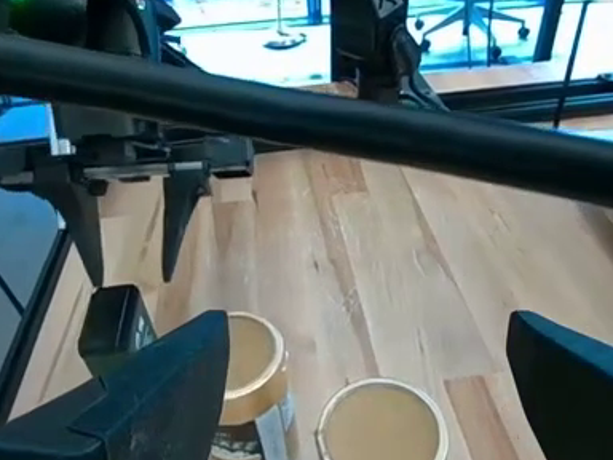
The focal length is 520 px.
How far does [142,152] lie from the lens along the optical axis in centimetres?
35.9

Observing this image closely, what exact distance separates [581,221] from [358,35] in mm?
311

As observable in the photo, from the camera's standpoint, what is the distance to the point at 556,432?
85 millimetres

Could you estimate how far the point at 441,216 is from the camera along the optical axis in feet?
1.750

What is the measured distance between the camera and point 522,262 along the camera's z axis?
47.1 centimetres

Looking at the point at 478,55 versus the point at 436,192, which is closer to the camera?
the point at 436,192

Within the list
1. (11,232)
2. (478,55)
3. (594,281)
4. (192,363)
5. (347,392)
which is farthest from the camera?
(478,55)

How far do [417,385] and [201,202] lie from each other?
32.3 centimetres

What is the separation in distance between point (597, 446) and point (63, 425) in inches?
2.91

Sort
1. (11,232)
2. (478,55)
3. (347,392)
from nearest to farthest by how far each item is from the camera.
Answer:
(347,392)
(11,232)
(478,55)

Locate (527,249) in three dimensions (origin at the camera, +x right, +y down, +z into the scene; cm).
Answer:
(21.0, 1.9, 48.4)

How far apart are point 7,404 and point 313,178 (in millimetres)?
371

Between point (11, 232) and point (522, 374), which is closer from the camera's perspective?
point (522, 374)

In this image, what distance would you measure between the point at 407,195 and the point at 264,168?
7.04 inches

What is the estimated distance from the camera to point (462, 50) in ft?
9.874

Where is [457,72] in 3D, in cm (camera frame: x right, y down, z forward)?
(23.0, -23.9, 78.6)

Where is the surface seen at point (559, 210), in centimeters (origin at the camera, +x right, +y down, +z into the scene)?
(26.1, -2.0, 52.5)

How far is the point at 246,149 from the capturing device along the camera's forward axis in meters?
0.366

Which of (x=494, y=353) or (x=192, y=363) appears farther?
(x=494, y=353)

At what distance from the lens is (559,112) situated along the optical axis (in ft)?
2.133

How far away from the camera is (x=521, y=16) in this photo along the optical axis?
116.00 inches

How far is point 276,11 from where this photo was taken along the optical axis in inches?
128.92

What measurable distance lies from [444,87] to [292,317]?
1.518 ft
